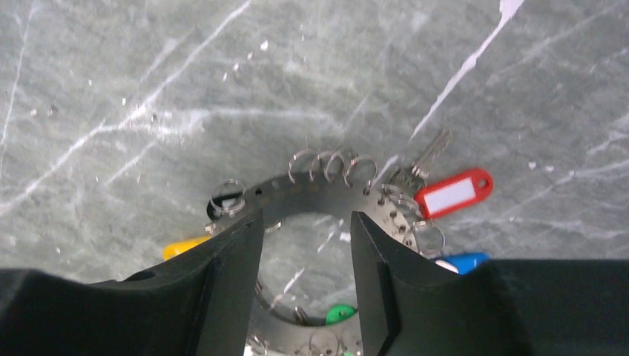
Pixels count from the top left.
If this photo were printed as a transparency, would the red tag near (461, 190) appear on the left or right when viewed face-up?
right
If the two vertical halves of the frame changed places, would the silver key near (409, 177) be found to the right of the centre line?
no
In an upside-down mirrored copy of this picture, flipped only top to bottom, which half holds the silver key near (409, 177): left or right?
right
